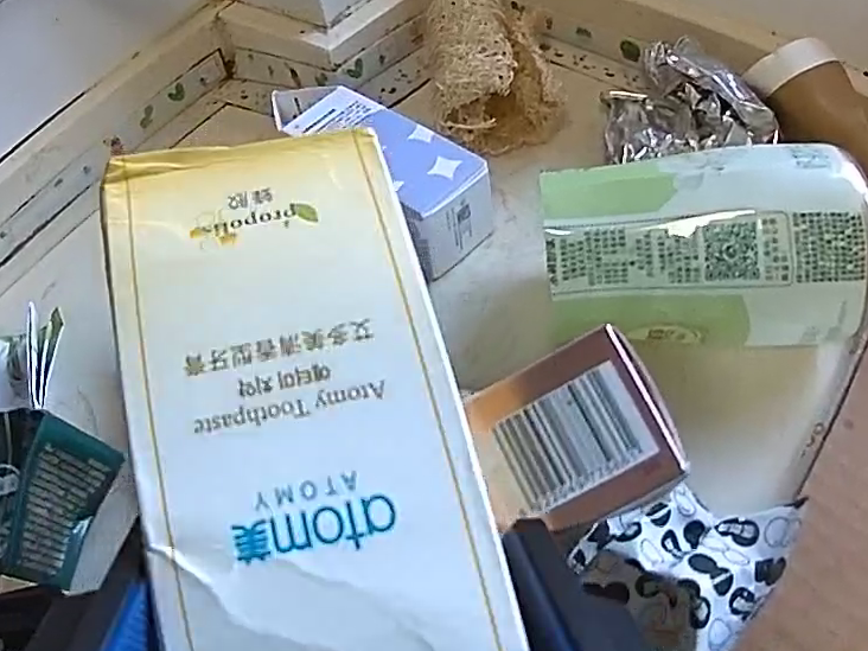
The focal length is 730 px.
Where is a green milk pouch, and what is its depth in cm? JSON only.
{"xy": [18, 486], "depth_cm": 20.7}
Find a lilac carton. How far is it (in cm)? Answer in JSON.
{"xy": [433, 191], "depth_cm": 25.0}
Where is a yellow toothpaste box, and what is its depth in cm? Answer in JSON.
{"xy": [324, 476], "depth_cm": 10.1}
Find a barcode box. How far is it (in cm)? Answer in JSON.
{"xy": [574, 434], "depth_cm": 13.2}
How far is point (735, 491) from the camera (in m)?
0.199
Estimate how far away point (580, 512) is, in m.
0.127
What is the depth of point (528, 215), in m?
0.280
